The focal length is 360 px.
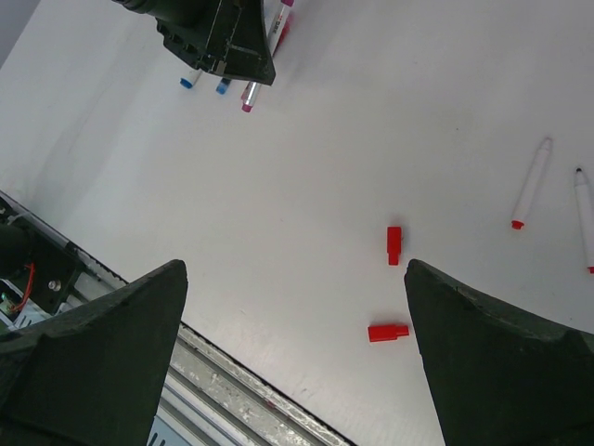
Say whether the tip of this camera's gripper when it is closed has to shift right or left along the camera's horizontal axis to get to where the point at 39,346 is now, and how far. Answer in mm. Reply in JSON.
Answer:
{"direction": "left", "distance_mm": 48}

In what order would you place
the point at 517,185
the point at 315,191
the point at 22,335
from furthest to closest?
the point at 315,191 > the point at 517,185 > the point at 22,335

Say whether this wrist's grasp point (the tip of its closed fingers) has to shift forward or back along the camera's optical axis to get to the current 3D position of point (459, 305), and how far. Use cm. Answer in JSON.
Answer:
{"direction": "back", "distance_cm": 5.1}

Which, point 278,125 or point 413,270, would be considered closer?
point 413,270

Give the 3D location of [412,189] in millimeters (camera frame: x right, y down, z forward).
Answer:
(104, -31, 336)

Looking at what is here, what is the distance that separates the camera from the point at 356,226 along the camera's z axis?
344mm

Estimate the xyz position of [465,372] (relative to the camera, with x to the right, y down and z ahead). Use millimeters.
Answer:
(44, 40, 96)

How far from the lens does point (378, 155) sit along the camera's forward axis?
1.156 ft

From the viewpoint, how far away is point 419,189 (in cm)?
33.4

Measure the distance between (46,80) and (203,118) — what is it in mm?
285

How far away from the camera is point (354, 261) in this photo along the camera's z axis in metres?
0.34

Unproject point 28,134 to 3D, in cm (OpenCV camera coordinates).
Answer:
(-38.5, -12.6, 50.8)

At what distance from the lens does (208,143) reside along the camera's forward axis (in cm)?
41.3

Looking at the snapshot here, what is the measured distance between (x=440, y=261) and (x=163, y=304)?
25.7 cm

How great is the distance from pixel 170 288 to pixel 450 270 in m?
0.26

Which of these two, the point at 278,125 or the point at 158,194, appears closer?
the point at 278,125

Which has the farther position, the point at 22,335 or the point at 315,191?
the point at 315,191

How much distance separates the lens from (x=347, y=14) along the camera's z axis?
1.295ft

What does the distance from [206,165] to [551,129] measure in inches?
13.31

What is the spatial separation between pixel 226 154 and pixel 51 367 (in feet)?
1.16

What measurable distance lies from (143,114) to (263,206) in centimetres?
21.1

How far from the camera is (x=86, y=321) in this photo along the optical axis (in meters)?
0.09

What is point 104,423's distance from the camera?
0.285 feet

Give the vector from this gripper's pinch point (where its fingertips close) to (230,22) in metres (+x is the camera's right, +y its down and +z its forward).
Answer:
(-0.047, -0.158, 0.104)

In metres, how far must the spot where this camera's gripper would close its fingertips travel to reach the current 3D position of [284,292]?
0.21

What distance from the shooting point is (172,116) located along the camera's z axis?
0.44 m

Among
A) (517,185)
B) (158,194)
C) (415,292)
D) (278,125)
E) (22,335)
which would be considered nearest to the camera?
(22,335)
